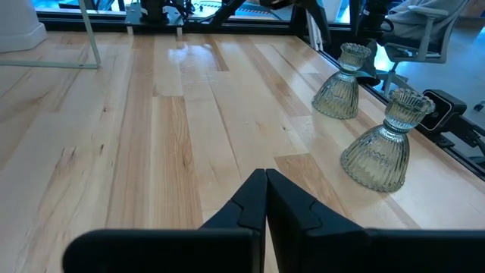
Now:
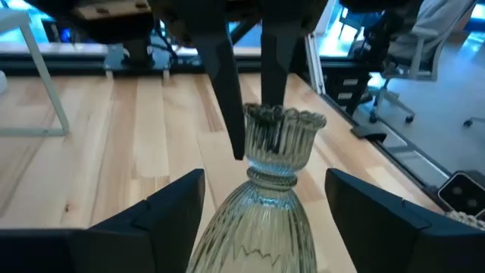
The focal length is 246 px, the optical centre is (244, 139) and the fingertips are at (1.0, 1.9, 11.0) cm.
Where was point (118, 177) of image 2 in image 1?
[142, 95]
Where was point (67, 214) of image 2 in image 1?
[105, 113]
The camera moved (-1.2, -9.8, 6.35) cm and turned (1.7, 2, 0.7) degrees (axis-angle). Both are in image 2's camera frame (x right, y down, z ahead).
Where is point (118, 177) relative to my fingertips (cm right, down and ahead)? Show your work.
Match in image 1: (142, 95)
Lens distortion: small
Corrected for the turn = (142, 95) rotated by (-1.7, -2, -0.7) degrees = (132, 103)
Parallax in y = 103 - 177 = -74 px
Pixels from centre = 103 - 139 = -36 px
Depth = (focal length * move down - pixels from centre * move ahead) / parallax = (246 * (-9.8) - (-36) * 6.35) / (-74) = (-2410.8 - (-228.6)) / (-74) = -2182.2 / (-74) = 29.5 cm
Right of the camera = (x - centre x) * depth / focal length = (118 - 244) * 29.5 / 246 = -15.1 cm
Down from the camera = (y - centre y) * depth / focal length = (177 - 139) * 29.5 / 246 = 4.6 cm
Offset = (right, down, depth) - fingertips = (-15.1, 4.6, 29.5) - (1.0, 1.9, 11.0) = (-16.1, 2.7, 18.5) cm
Would the fingertips close on that exact spot? no
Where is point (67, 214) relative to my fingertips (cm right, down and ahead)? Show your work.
Match in image 1: (105, 113)
Lens distortion: small
Corrected for the turn = (105, 113) rotated by (-1.7, -2, -0.7) degrees = (94, 122)
Parallax in y = 122 - 214 = -92 px
Pixels from centre = 122 - 139 = -17 px
Depth = (focal length * move down - pixels from centre * move ahead) / parallax = (246 * (-9.8) - (-17) * 6.35) / (-92) = (-2410.8 - (-107.95)) / (-92) = -2302.85 / (-92) = 25.0 cm
Right of the camera: about -18.2 cm
Down from the camera: about 7.7 cm
Offset = (right, down, depth) - fingertips = (-18.2, 7.7, 25.0) - (1.0, 1.9, 11.0) = (-19.2, 5.8, 14.0) cm
Would the fingertips close on that exact spot? no
